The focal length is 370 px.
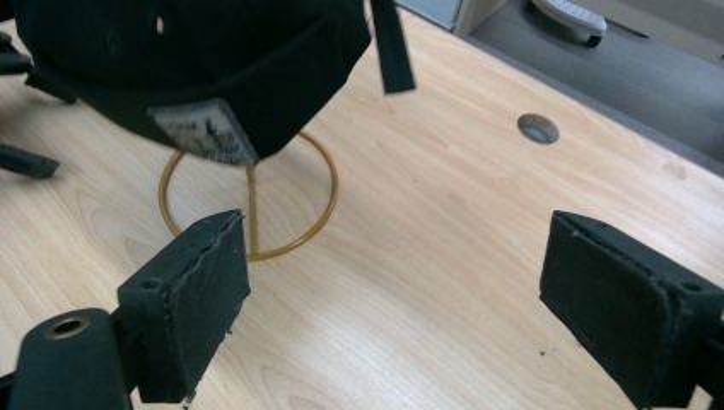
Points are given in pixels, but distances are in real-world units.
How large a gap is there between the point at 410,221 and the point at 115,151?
11.19 inches

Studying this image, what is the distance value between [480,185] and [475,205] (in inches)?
1.05

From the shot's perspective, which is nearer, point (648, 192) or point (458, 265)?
point (458, 265)

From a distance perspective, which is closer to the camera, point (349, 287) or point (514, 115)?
point (349, 287)

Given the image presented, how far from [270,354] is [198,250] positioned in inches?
8.44

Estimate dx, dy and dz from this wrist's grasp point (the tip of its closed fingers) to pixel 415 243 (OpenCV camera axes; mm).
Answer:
(39, 27, 214)

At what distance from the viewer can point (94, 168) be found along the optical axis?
33.4 centimetres

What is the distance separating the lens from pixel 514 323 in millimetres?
294

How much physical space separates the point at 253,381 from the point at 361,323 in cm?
8.5

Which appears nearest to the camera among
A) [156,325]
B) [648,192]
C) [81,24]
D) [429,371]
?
[156,325]

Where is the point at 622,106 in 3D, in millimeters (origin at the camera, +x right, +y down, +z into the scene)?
(1033, -387, 1457)

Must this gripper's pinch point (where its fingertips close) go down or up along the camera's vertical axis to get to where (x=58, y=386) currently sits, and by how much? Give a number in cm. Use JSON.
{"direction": "down", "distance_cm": 1.7}

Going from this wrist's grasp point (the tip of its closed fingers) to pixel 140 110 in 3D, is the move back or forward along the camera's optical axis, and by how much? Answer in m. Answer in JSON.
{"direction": "forward", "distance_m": 0.027}

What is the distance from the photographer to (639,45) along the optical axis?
173.7cm

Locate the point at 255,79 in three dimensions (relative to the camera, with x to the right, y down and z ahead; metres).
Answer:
(-0.038, -0.044, 0.131)

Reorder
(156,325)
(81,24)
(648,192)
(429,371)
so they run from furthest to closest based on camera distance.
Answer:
1. (648,192)
2. (429,371)
3. (81,24)
4. (156,325)

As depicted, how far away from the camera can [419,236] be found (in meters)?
0.330

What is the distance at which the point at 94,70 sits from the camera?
0.450 ft

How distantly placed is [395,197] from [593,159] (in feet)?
0.775

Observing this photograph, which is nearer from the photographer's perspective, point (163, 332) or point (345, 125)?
point (163, 332)

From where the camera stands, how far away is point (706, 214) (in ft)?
1.252

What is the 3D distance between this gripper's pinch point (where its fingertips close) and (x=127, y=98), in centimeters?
10.9

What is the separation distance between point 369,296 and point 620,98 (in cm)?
166.3

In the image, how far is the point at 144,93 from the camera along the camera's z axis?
0.440ft

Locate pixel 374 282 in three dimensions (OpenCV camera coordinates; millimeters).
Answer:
(11, 63, 301)

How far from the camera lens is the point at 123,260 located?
0.289m

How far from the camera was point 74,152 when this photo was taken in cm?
34.1
